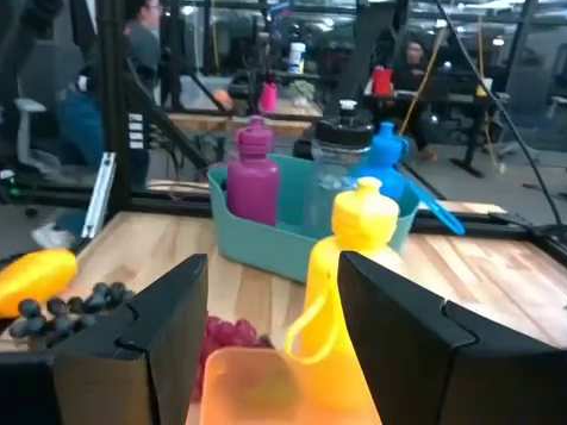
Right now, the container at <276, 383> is 22.8 centimeters from the gripper tips.
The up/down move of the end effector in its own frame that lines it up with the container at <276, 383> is 18.0 centimeters down.
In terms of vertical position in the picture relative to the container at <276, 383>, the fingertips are further up.
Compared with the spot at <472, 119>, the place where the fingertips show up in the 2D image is lower.
